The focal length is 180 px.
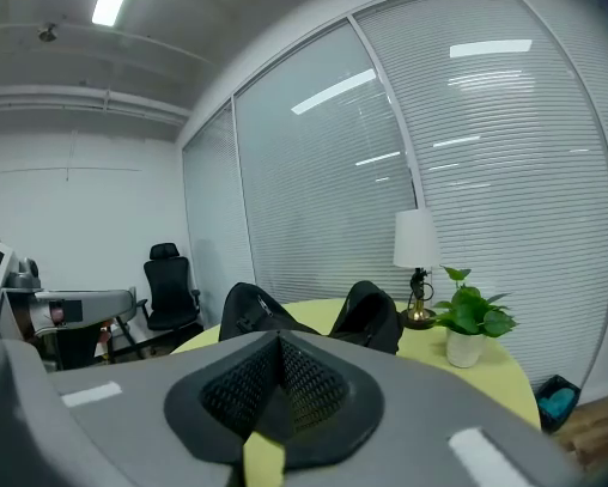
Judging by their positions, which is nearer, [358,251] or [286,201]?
[358,251]

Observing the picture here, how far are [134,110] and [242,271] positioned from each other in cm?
224.5

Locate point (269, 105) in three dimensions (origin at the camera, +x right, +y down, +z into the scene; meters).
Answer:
(-0.227, -1.012, 1.111)

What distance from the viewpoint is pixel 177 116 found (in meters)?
1.690

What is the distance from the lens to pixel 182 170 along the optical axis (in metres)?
1.925

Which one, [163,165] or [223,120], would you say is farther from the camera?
[163,165]

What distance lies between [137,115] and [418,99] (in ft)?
8.882

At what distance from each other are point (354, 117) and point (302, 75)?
540 millimetres

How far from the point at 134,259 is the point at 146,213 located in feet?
1.859

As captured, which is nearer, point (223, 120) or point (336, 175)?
point (336, 175)

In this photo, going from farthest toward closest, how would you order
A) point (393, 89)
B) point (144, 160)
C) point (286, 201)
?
point (144, 160)
point (286, 201)
point (393, 89)

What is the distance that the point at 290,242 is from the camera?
1.146 meters

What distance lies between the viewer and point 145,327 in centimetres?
152.7

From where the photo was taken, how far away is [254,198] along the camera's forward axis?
1.277 metres

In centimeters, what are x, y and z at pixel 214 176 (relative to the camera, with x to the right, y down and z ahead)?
(-84.1, -64.3, 152.8)

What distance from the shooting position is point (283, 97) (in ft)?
3.428

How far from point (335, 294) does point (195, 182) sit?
1.845m

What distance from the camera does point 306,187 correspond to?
1043 millimetres

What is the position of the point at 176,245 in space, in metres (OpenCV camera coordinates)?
(-1.574, 0.041, 1.920)

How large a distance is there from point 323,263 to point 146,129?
112.60 inches

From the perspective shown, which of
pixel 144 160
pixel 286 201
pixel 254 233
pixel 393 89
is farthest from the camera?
pixel 144 160

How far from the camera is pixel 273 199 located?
3.875ft

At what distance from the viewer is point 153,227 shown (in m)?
1.734
